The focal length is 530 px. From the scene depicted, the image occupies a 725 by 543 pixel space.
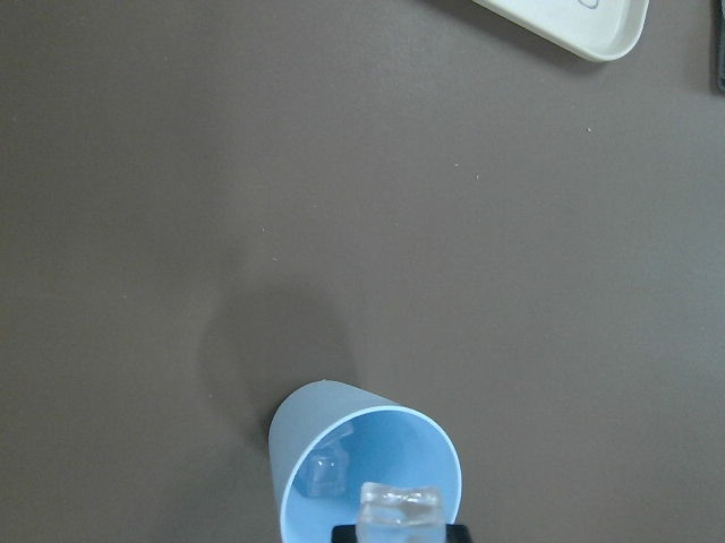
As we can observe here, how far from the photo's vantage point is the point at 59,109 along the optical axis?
0.236 m

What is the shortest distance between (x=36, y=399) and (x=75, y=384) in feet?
0.056

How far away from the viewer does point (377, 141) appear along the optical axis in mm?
290

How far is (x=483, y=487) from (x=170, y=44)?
30.2 cm

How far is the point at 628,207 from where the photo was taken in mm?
354

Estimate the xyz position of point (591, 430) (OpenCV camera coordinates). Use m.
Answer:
(0.154, 0.105, 0.354)

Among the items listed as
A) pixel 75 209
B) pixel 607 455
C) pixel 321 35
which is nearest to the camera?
pixel 75 209

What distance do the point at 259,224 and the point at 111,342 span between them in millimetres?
90

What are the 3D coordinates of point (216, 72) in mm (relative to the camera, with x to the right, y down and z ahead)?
(-72, -99, 258)

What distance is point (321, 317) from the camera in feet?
0.931

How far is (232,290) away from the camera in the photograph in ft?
0.875

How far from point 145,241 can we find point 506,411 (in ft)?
0.760

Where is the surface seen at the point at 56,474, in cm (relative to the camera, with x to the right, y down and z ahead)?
(-14.2, 9.3, 24.3)

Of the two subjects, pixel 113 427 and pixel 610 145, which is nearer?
pixel 113 427

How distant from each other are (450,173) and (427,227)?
0.114 feet

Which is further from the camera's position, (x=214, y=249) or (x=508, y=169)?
(x=508, y=169)

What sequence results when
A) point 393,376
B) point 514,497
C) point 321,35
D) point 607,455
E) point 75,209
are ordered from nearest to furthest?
point 75,209, point 321,35, point 393,376, point 514,497, point 607,455

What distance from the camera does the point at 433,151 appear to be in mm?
302

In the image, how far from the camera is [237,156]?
0.866ft

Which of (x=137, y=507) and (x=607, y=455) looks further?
(x=607, y=455)

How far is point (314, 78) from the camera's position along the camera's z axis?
0.275 meters

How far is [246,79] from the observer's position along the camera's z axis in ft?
0.864

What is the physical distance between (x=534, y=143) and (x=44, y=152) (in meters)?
0.265
